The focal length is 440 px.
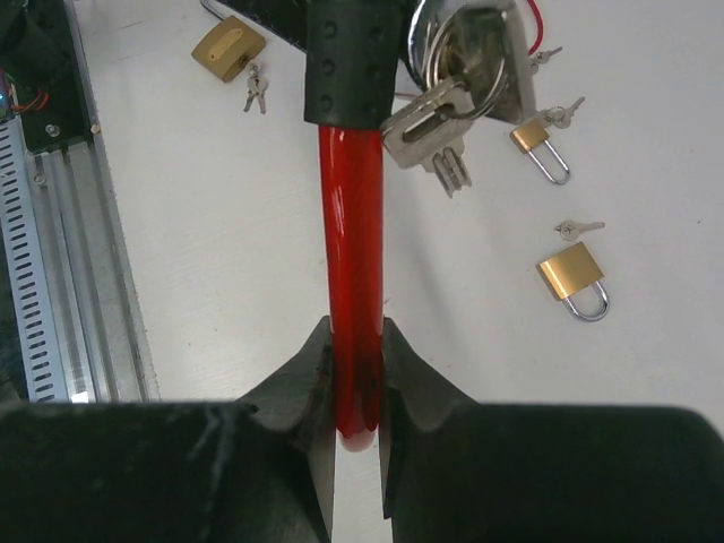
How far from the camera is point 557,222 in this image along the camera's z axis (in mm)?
434

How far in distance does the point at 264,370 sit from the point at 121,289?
0.173m

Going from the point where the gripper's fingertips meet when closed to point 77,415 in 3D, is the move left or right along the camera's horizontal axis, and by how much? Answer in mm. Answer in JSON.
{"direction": "left", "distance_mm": 21}

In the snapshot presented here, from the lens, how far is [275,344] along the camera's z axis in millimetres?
425

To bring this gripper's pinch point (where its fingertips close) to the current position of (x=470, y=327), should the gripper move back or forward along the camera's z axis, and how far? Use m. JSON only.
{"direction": "forward", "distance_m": 0.269}

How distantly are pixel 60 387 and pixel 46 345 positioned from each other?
0.046m

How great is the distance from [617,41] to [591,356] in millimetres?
339

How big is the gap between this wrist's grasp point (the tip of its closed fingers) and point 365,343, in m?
0.039

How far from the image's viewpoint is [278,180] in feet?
1.504

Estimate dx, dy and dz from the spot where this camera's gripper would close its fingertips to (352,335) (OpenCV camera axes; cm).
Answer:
(-0.1, -0.3, -4.1)

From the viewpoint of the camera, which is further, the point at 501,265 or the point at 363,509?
the point at 501,265

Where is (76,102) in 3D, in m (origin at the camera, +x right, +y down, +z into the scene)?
(-0.319, -0.191, 0.484)

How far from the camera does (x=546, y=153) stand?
1.467 feet

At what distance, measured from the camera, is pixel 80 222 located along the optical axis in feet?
1.527

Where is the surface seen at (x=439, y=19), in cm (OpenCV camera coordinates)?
(1.4, -4.8, 8.3)

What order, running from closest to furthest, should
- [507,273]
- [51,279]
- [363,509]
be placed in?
[363,509], [507,273], [51,279]

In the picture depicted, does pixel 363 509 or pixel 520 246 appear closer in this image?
pixel 363 509

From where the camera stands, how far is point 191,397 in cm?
42.0

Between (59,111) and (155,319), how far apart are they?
0.265m

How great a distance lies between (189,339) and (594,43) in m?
0.526

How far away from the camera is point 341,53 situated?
0.276ft

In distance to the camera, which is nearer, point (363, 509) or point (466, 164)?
point (363, 509)

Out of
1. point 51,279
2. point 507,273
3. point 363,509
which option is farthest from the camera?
point 51,279

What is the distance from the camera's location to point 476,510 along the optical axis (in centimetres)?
3.5

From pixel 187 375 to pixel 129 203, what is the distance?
0.193 meters

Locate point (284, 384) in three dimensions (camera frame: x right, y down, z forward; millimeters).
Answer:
(-16, 22, 88)

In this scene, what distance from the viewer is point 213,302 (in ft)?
1.433
